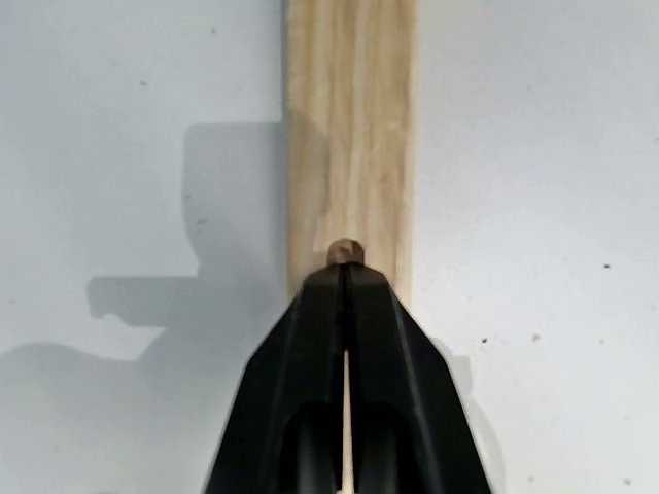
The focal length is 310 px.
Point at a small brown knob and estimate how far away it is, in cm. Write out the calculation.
Location: (346, 251)
Edges: (328, 252), (364, 250)
Size in the image = sqrt((364 - 328)^2 + (252 - 250)^2) = 36 px
Real size ≈ 1.2 cm
Distance = focal length * real size / size in the image = 310 * 1.2 / 36 = 10.3 cm
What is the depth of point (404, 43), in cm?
9.6
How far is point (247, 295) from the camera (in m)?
0.106
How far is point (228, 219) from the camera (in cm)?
10.4
